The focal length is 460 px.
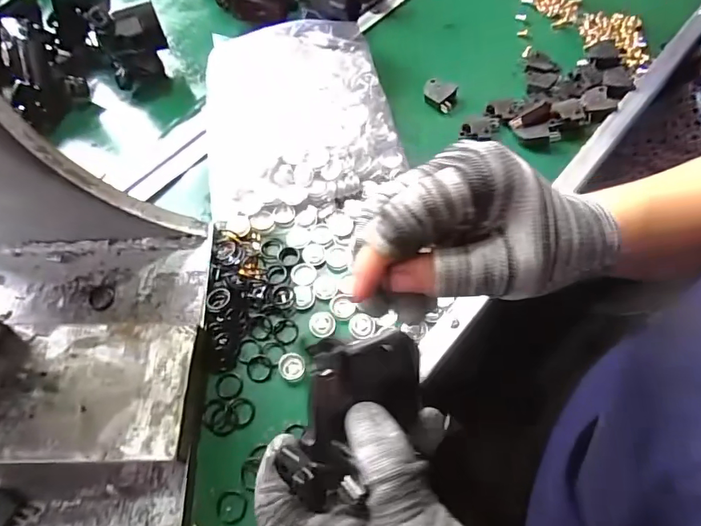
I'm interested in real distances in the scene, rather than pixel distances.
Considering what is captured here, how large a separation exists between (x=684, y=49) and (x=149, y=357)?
0.534 m

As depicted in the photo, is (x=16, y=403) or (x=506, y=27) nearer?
(x=16, y=403)

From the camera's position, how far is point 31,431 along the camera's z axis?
0.262 meters

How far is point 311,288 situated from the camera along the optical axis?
338mm

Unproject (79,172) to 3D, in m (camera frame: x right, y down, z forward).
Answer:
(-0.171, -0.057, 0.288)

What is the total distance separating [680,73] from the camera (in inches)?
17.59

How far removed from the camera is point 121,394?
272 mm

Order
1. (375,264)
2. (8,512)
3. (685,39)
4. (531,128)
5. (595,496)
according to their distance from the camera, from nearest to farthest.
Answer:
(375,264) < (8,512) < (595,496) < (531,128) < (685,39)

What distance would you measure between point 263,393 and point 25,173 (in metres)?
0.199

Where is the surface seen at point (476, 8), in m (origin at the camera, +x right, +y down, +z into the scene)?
(0.133, -0.268, 0.482)

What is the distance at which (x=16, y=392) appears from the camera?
0.272m

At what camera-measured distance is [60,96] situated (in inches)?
16.69

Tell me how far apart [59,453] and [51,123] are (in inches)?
12.27

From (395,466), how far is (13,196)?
0.286 m

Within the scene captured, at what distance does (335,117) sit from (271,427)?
0.822ft

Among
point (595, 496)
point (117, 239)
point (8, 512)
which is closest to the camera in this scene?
point (8, 512)

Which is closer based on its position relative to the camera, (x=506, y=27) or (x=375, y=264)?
(x=375, y=264)

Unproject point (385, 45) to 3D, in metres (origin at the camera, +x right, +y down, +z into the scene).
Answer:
(0.034, -0.215, 0.451)

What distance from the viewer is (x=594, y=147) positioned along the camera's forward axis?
377 millimetres

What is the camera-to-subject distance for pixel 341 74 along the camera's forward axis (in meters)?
0.408

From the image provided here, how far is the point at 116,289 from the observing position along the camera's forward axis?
0.326 metres

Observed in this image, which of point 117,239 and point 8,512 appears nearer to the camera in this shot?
point 8,512

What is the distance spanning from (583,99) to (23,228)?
18.08 inches
